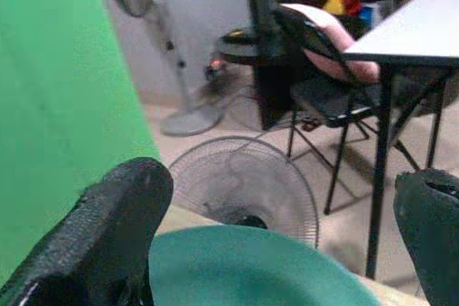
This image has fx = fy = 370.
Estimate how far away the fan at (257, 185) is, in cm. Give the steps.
Real span ~ 33.3 cm
Edges: (173, 163), (313, 200)
Apparent span = sqrt((313 - 173)**2 + (200 - 163)**2) = 145 px
Depth = focal length * real span / apparent span = 370 * 33.3 / 145 = 85.0 cm
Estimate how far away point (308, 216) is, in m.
0.86
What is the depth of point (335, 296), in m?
0.19
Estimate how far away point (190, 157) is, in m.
0.79
